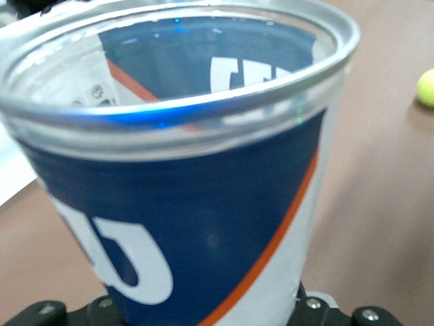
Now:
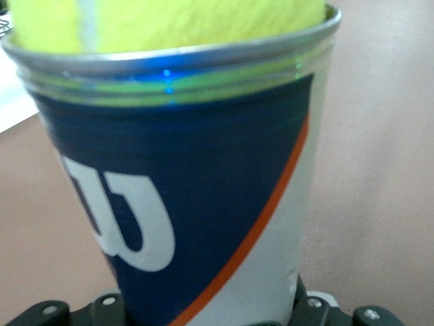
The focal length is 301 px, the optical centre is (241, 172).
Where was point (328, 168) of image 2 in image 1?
[314, 235]
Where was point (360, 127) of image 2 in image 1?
[351, 193]
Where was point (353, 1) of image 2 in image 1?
[382, 19]
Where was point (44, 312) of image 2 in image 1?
on the gripper
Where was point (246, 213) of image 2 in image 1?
moved
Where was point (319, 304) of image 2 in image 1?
on the gripper
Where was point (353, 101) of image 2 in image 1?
[352, 160]
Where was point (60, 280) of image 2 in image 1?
hidden
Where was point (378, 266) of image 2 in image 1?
out of view
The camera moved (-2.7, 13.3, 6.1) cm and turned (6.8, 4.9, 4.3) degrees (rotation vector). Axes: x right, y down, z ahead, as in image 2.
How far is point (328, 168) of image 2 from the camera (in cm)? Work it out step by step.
In image 1: (314, 235)
Lens distortion: small
Corrected for the turn = (314, 235) rotated by (-6.8, -4.9, -4.3) degrees = (295, 267)
Disparity in y = 267 − 168 = 99 px
Pixels from centre = 267 − 172 = 95 px
Depth = (focal length × move down − pixels from centre × move ahead) ÷ disparity = (301 × 13.3 − 95 × 6.1) ÷ 99 = (4003.3 − 579.5) ÷ 99 = 3423.8 ÷ 99 = 34.6 cm
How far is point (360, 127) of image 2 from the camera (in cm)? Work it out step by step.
In image 1: (351, 193)
Lens distortion: small
Corrected for the turn = (351, 193) rotated by (-6.8, -4.9, -4.3) degrees = (326, 221)
Disparity in y = 221 − 127 = 94 px
Pixels from centre = 221 − 172 = 49 px
Depth = (focal length × move down − pixels from centre × move ahead) ÷ disparity = (301 × 13.3 − 49 × 6.1) ÷ 94 = (4003.3 − 298.9) ÷ 94 = 3704.4 ÷ 94 = 39.4 cm
